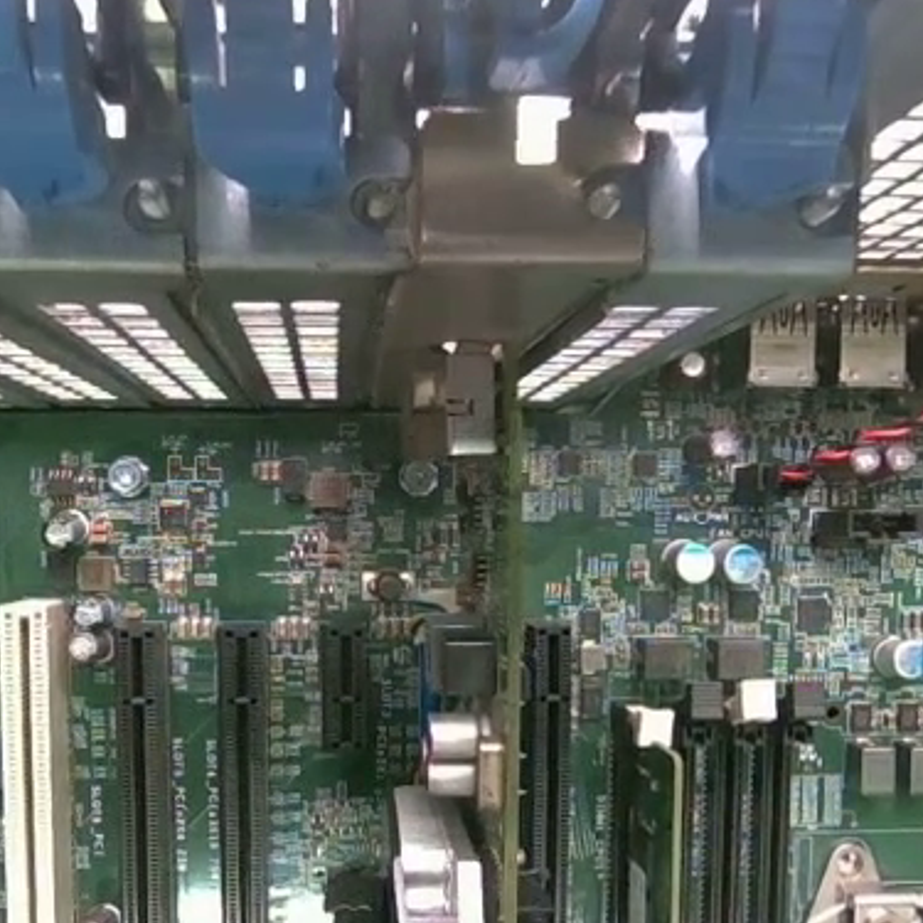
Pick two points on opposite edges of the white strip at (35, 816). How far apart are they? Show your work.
Physical size ≈ 1.3 cm
Opposite edges: (3, 817), (72, 815)
Size in the image = √((72 − 3)² + (817 − 815)²) = 69 px
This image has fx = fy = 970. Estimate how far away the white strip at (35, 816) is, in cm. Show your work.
Depth = focal length × physical size ÷ size in the image = 970 × 1.3 ÷ 69 = 18.3 cm
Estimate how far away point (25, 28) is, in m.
0.072
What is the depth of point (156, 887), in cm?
20.0
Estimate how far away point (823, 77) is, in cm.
7.4
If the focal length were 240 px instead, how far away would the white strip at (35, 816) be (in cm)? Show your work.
Depth = focal length × physical size ÷ size in the image = 240 × 1.3 ÷ 69 = 4.5 cm
